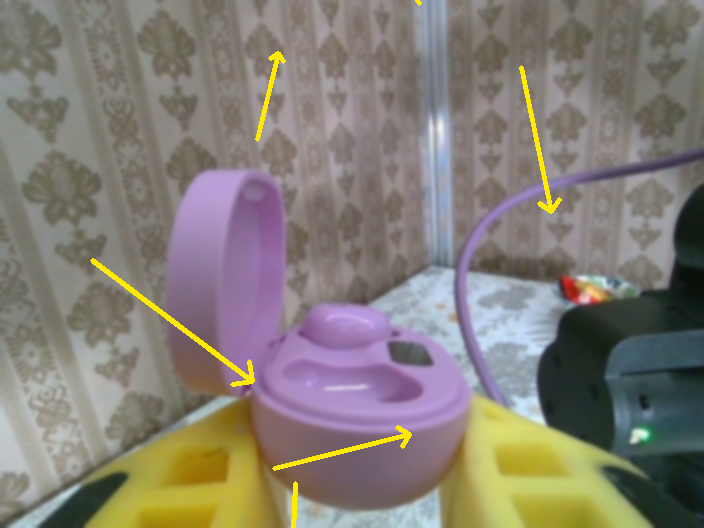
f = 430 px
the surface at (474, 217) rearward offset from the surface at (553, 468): 87.7 cm.
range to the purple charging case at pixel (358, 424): 6.1 cm.
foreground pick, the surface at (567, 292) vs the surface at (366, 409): The surface at (366, 409).
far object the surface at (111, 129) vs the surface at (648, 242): The surface at (648, 242).
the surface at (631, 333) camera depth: 17.4 cm.
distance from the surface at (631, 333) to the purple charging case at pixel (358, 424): 16.1 cm.
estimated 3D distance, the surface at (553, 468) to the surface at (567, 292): 66.3 cm.
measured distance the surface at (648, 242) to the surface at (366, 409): 85.9 cm.
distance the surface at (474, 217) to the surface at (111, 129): 71.9 cm.
